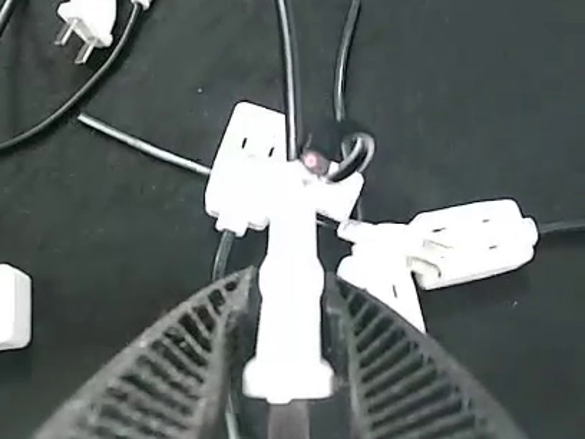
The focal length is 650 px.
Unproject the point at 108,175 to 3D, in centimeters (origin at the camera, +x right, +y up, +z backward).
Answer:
(-8.0, 1.9, -28.7)

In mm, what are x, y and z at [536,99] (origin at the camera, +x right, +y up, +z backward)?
(118, 58, -309)

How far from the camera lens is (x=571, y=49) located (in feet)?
1.043

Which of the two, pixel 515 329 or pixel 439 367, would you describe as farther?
pixel 515 329

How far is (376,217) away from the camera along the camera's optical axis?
0.288 metres

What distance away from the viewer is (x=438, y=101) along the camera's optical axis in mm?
306

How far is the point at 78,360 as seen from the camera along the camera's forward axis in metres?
0.265

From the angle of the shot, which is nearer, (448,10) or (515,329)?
(515,329)

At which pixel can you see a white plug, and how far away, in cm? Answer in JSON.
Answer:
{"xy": [287, 336], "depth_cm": 12.3}

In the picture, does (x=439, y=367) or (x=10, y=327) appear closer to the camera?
(x=439, y=367)

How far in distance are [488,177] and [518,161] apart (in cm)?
1.7

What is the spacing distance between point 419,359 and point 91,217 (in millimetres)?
209

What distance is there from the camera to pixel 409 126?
30.1cm

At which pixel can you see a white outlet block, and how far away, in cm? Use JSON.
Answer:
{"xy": [253, 164], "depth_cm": 27.2}

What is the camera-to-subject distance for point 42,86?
29.7 cm

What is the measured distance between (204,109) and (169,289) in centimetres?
8.3

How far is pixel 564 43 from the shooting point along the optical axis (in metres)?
0.318

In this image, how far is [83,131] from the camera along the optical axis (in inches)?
11.49
